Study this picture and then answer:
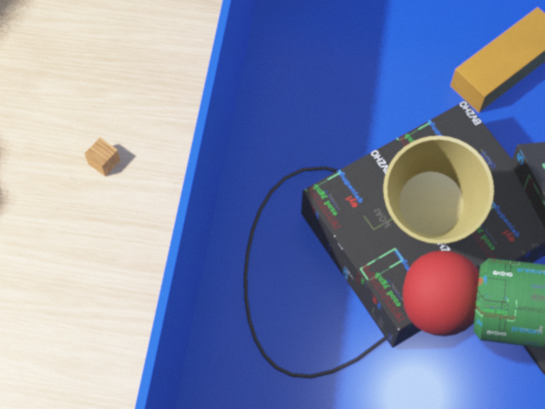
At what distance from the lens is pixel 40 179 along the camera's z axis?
1.00 metres

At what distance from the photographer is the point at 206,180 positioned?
88.7 cm

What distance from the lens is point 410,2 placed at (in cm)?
108.2

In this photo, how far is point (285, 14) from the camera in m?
1.08

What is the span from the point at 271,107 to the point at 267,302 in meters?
0.21

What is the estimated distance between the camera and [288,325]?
92.8 cm

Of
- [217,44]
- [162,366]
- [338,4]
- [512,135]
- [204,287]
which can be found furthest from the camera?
[338,4]

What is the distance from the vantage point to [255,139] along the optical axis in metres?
1.01

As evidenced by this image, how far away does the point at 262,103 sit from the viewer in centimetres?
102.9

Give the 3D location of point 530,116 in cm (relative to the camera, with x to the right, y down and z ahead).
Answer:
(26.6, -9.1, 102.2)

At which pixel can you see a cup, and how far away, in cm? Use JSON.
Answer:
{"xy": [438, 189], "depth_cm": 90.3}

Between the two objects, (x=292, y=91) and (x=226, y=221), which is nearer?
(x=226, y=221)

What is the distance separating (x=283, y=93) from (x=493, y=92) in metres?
0.21

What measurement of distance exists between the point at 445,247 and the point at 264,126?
0.775ft

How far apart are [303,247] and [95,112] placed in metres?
0.26

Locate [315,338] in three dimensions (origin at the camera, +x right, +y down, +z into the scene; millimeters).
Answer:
(40, 125, 923)

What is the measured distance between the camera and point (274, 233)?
96.8 centimetres

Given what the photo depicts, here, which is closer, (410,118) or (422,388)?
(422,388)
